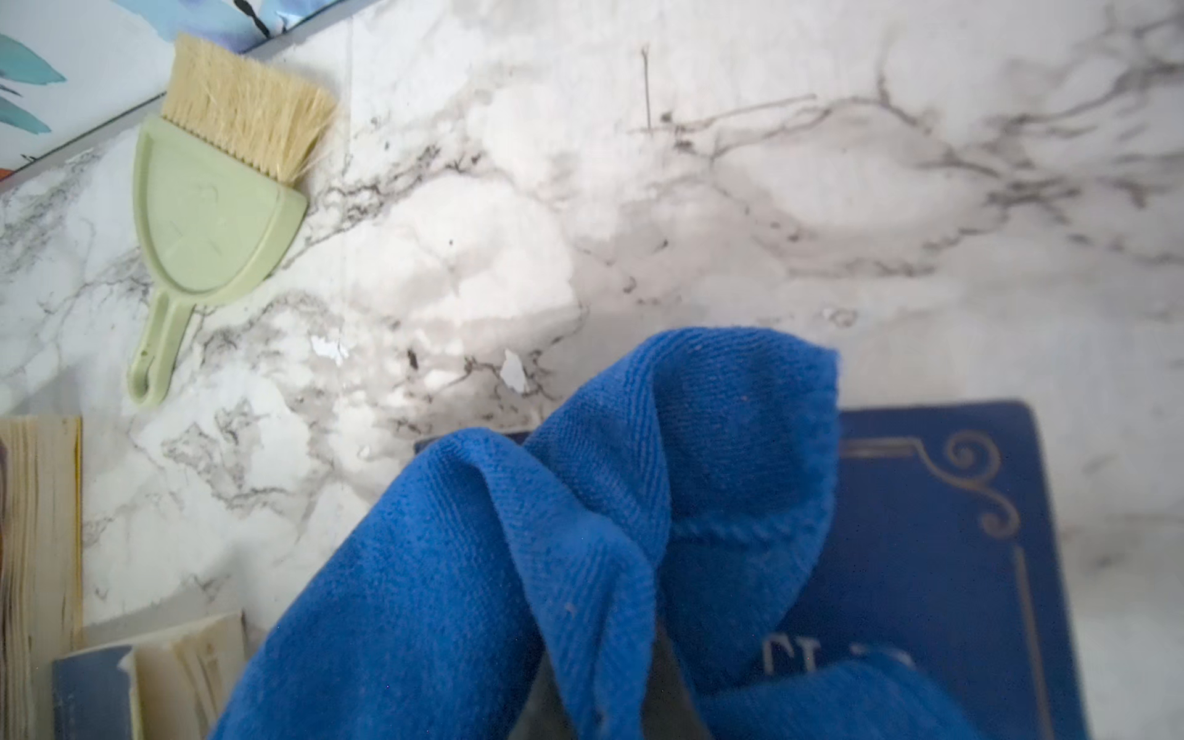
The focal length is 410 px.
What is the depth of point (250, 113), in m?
0.174
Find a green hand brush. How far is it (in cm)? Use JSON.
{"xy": [224, 147], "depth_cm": 18.0}
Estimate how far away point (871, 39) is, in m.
0.103
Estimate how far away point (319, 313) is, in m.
0.164
